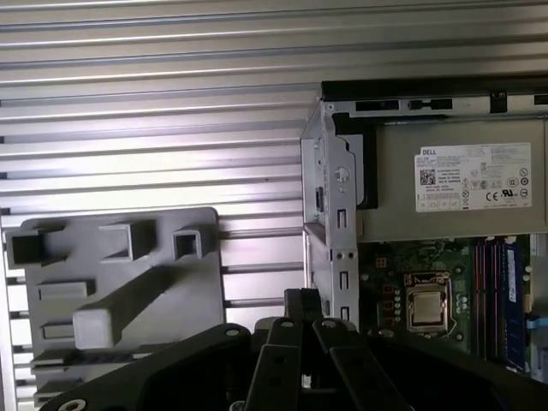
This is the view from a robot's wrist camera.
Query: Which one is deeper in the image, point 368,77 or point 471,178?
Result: point 368,77
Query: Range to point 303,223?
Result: 37.6 centimetres
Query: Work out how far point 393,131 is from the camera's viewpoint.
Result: 21.9 centimetres
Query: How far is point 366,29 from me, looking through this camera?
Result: 36.4 centimetres
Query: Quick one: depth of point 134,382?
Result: 8.1 centimetres
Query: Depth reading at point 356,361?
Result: 8.8 centimetres
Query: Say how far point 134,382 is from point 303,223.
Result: 30.3 centimetres
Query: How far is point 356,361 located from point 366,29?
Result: 37.1 centimetres
